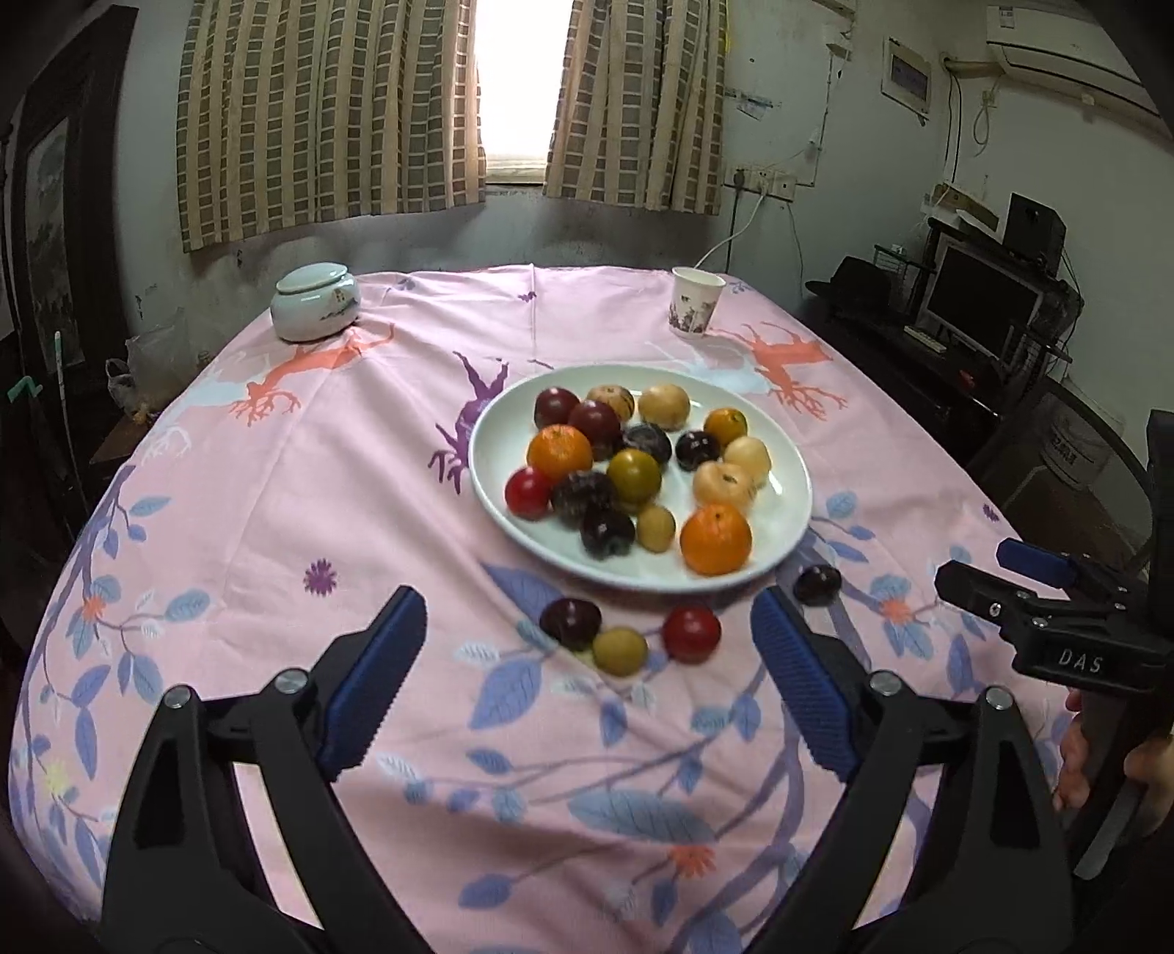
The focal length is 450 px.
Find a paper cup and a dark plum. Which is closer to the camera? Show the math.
Paper cup: pixel (695, 301), depth ≈ 54.0 cm
Dark plum: pixel (571, 624), depth ≈ 22.5 cm
Depths: 22.5 < 54.0
Closer: dark plum
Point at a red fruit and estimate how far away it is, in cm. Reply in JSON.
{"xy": [692, 632], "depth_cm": 22.2}
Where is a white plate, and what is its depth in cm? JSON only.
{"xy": [795, 478], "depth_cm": 32.6}
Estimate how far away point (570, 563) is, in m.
0.238
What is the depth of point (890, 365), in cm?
98.1
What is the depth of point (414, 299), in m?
0.602
